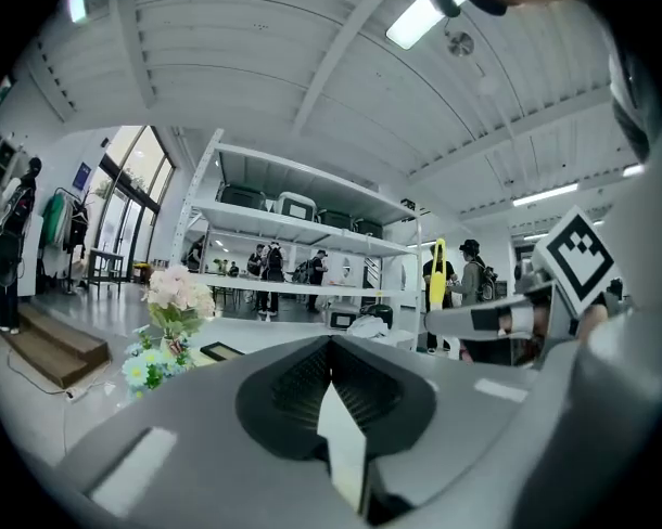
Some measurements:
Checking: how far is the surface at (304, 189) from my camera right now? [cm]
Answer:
approximately 137.4 centimetres
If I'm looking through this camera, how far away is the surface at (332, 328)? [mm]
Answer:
approximately 1477 millimetres
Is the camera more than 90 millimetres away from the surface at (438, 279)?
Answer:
yes
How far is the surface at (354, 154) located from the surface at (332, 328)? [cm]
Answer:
approximately 225.2 centimetres
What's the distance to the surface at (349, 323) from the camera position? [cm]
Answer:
approximately 148.5 centimetres
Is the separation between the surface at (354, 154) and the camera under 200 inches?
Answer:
yes
